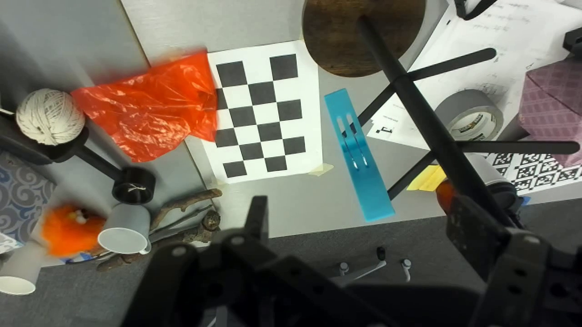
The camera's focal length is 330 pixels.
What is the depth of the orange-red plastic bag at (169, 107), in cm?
51.2
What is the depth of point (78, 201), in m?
0.661
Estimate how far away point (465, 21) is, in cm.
48.1
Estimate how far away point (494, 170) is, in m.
0.631
